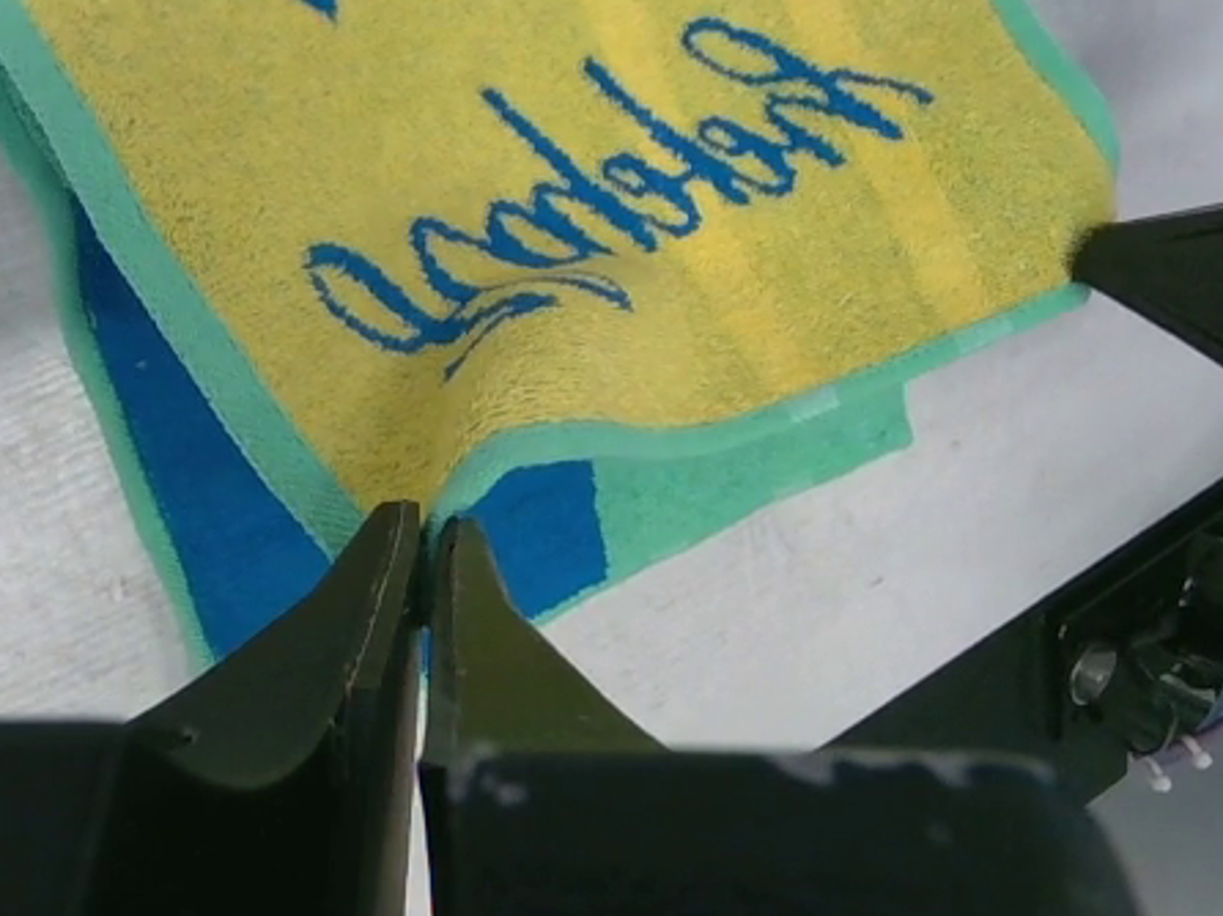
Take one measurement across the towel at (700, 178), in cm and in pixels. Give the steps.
Real size ~ 24.9 cm
Edges: (34, 178), (1109, 178)
Size in pixels = 1109 - 34 = 1075 px
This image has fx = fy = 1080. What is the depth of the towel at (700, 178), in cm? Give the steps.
Depth = focal length * real size / size in pixels = 1080 * 24.9 / 1075 = 25.0 cm
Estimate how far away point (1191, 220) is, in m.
0.236
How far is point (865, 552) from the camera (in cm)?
38.6
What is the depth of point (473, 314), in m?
0.219
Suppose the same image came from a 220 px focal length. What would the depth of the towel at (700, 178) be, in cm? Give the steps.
Depth = focal length * real size / size in pixels = 220 * 24.9 / 1075 = 5.1 cm
